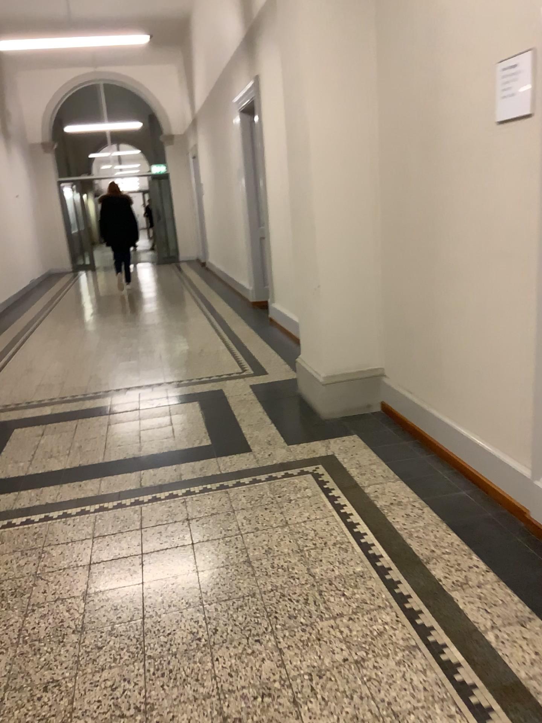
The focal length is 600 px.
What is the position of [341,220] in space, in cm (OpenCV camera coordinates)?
(41, -76, 344)

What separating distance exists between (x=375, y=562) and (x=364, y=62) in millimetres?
2576

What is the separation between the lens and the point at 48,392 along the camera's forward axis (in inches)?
175

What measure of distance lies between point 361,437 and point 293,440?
376mm

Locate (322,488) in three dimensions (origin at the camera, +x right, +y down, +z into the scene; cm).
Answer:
(24, 63, 280)

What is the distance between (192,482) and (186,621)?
40.9 inches

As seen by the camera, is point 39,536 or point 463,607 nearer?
point 463,607

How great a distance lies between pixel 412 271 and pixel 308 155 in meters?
0.90

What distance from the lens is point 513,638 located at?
177cm

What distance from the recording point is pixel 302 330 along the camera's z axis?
11.9ft

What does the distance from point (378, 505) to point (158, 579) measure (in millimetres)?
972

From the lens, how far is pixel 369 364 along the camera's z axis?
12.3ft

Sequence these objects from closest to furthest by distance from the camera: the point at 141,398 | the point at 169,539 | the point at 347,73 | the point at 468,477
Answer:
the point at 169,539, the point at 468,477, the point at 347,73, the point at 141,398

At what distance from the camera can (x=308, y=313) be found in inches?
141

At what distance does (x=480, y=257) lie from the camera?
8.20ft

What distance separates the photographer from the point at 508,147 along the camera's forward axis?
86.9 inches

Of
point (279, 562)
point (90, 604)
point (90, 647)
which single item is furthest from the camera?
point (279, 562)

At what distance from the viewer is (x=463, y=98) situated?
247cm

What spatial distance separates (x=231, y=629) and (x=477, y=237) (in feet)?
5.84

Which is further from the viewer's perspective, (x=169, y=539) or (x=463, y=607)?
(x=169, y=539)

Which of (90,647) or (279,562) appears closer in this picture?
(90,647)

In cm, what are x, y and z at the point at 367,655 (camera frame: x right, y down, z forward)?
(28, 88, 176)

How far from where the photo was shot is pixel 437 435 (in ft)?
9.98
